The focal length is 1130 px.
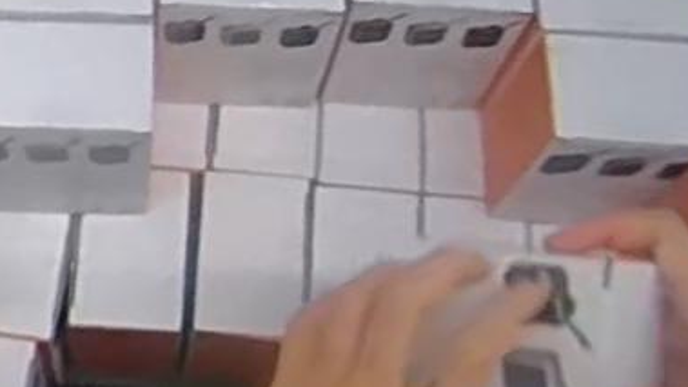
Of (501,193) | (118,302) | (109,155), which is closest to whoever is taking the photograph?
(109,155)

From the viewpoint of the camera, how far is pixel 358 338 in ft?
1.308

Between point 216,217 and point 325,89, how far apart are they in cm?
10.1

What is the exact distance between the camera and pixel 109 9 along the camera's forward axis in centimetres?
57.1

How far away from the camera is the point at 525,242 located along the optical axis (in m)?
0.691

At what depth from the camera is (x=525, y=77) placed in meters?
0.656

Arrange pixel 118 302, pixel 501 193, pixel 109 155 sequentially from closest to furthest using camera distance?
1. pixel 109 155
2. pixel 118 302
3. pixel 501 193

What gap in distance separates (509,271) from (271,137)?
11.14 inches

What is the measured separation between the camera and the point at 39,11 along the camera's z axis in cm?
56.4

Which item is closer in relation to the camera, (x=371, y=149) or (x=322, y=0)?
(x=322, y=0)

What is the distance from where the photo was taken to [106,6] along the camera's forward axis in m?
0.571

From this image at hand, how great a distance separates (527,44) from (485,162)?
0.094 m

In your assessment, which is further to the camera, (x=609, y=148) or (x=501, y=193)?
(x=501, y=193)

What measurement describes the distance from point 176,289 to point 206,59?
0.138m

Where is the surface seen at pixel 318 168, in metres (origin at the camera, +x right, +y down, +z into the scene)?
(-0.016, -0.015, 0.687)

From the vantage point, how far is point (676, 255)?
1.436ft

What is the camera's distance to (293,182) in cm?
68.1

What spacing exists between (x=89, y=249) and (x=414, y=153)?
0.687ft

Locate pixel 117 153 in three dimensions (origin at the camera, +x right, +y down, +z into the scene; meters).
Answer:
(-0.115, -0.020, 0.567)

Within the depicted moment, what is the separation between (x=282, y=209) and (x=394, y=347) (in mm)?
288

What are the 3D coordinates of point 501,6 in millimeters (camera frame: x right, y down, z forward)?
(85, -101, 619)

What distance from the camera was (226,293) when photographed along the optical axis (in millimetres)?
652
